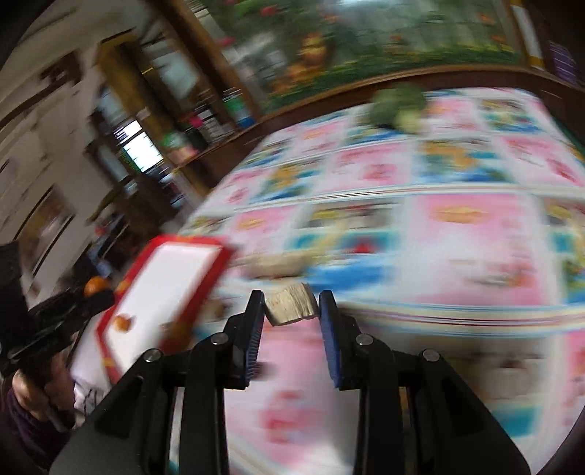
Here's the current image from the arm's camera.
Can you tell how far the spot at pixel (317, 245) is from the camera? Round it. That's 24 cm.
Can you tell how far the spot at pixel (132, 185) is from the camera? Round it. That's 320 cm.
Can you tell how far the spot at pixel (108, 230) is from the camera? Round it. That's 286 cm.
Can you tell how far the spot at pixel (283, 178) is from the camera? Round it. That's 41 cm.
